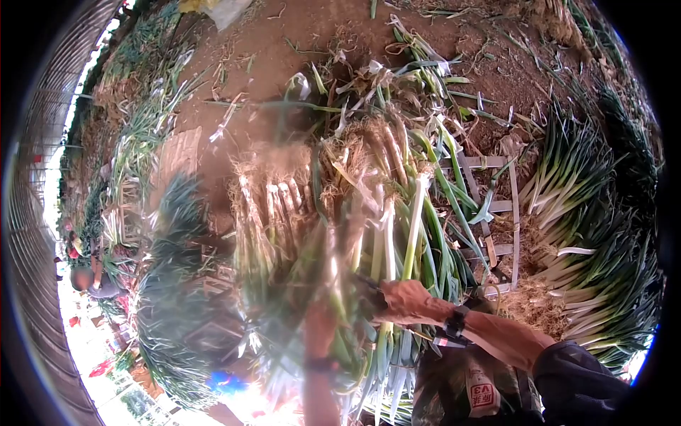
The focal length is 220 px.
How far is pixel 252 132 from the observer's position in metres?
1.120

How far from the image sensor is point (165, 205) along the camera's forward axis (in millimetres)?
1254

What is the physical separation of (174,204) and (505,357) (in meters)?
1.792

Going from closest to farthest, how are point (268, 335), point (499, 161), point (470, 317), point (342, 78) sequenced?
point (470, 317) → point (268, 335) → point (499, 161) → point (342, 78)

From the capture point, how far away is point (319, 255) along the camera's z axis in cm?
61.0

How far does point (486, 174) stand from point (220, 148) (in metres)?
1.535

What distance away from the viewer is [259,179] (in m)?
0.640

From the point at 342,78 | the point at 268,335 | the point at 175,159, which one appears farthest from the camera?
the point at 175,159

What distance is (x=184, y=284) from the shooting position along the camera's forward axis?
1.053 meters

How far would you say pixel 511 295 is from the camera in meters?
0.774

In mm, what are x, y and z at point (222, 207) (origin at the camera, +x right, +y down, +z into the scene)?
(-736, -86, 1218)

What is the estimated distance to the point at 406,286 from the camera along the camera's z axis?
40.8 centimetres

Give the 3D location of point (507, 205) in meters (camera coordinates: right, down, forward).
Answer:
(0.640, -0.061, 0.661)

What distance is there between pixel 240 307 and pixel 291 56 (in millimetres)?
1387

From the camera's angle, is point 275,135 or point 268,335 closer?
point 268,335

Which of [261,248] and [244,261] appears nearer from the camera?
[261,248]

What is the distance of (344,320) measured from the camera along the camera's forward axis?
1.681ft

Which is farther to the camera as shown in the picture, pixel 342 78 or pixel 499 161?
pixel 342 78

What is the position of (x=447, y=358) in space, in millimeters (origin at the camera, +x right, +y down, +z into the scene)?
(290, 370, 458)

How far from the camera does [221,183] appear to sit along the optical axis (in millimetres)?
1198

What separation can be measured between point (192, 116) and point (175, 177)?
0.485 m

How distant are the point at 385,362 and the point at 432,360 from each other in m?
0.135

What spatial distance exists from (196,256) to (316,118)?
1.076 m
